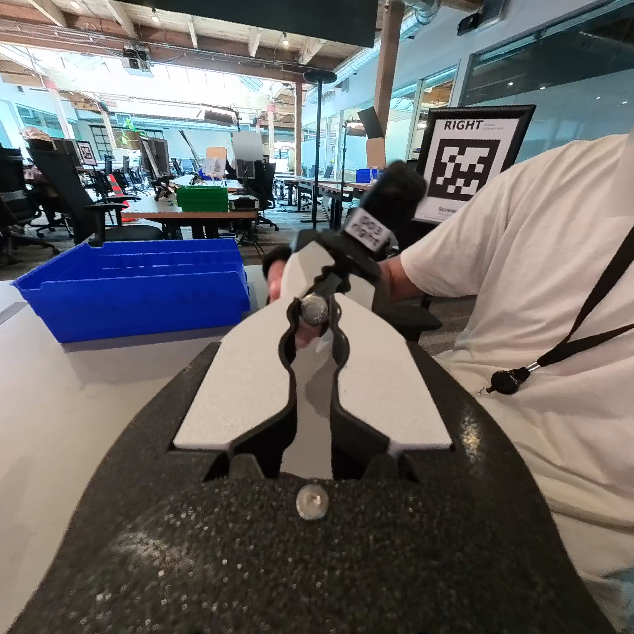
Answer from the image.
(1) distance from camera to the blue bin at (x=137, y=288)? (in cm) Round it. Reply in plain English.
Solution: The camera is separated from the blue bin at (x=137, y=288) by 38 centimetres.
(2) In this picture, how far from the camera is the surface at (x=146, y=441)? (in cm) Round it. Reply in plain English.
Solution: In camera coordinates, the surface at (x=146, y=441) has a depth of 6 centimetres.
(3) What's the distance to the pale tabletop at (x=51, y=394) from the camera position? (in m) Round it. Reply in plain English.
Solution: Relative to the camera, the pale tabletop at (x=51, y=394) sits at a depth of 0.31 metres.
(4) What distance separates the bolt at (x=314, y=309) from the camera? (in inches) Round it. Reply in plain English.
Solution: The bolt at (x=314, y=309) is at a depth of 5 inches.
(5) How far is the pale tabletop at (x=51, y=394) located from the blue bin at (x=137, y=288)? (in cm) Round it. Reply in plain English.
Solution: The actual distance between the pale tabletop at (x=51, y=394) and the blue bin at (x=137, y=288) is close to 16 centimetres.
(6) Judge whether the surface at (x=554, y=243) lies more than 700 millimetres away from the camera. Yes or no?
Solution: no
